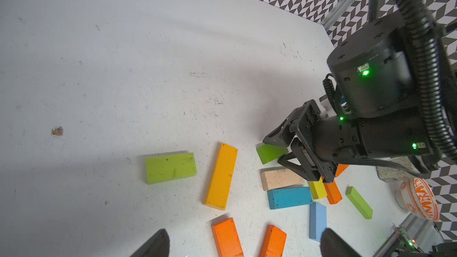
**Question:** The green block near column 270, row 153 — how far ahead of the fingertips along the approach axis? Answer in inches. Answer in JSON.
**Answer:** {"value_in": 7.8}

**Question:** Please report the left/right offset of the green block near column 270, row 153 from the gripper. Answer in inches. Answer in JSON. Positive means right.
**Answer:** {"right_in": 2.5}

